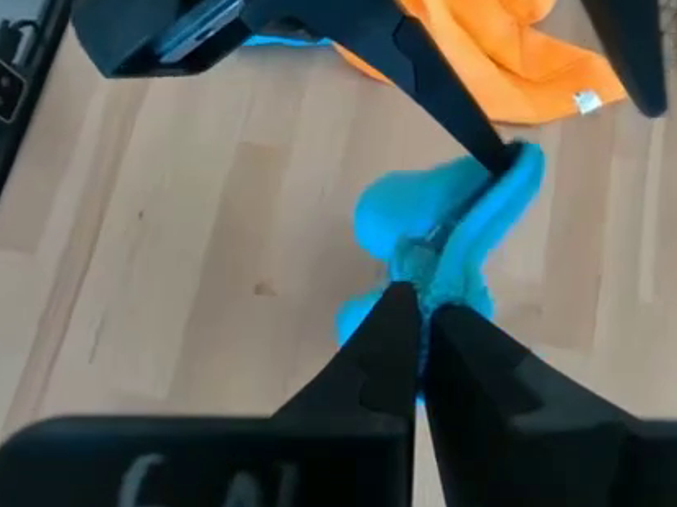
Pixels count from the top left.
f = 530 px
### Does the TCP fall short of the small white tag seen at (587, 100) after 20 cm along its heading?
Yes.

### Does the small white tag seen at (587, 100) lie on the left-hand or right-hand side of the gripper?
right

